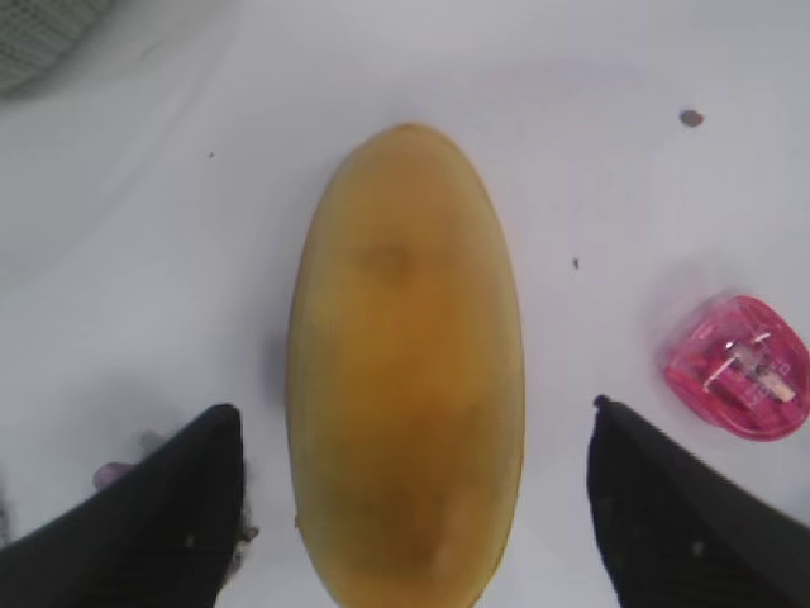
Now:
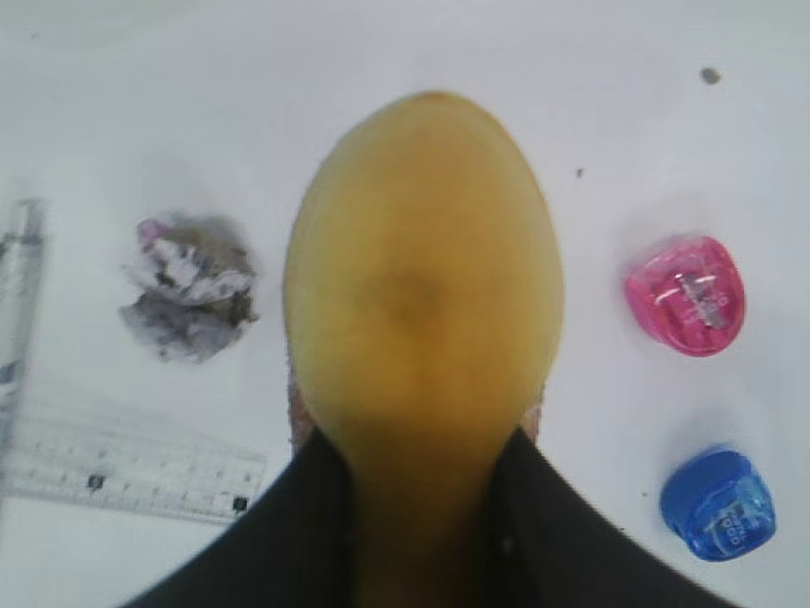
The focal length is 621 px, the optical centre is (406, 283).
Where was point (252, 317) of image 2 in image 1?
[249, 534]
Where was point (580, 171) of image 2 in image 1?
[575, 262]
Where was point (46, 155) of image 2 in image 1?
out of view
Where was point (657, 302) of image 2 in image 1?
[707, 387]
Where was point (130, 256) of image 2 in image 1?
hidden
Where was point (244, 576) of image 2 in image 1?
on the gripper
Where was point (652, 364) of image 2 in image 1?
[726, 453]
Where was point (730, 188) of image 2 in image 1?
[749, 233]
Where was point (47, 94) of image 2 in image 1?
out of view
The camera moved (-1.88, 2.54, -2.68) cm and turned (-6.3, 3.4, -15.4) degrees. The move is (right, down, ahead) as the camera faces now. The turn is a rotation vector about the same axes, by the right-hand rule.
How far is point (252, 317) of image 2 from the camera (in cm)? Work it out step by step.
In image 1: (249, 534)
Lens distortion: small
Without the rotation = (249, 534) rotated by (6.3, -3.4, 15.4) degrees = (164, 408)
Parallax in y = 408 - 317 = 91 px
Pixels from centre = 408 - 283 = 125 px
Depth = (focal length · move down - pixels from centre · move ahead) / parallax = (621 · 2.54 - 125 · (-2.68)) / 91 = (1577.34 - (-335)) / 91 = 1912.34 / 91 = 21.0 cm
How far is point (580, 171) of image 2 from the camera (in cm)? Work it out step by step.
In image 1: (575, 262)
Lens distortion: small
Without the rotation = (575, 262) rotated by (6.3, -3.4, 15.4) degrees = (546, 235)
Parallax in y = 235 - 171 = 64 px
Pixels from centre = 235 - 283 = -48 px
Depth = (focal length · move down - pixels from centre · move ahead) / parallax = (621 · 2.54 - (-48) · (-2.68)) / 64 = (1577.34 - 128.64) / 64 = 1448.7 / 64 = 22.6 cm
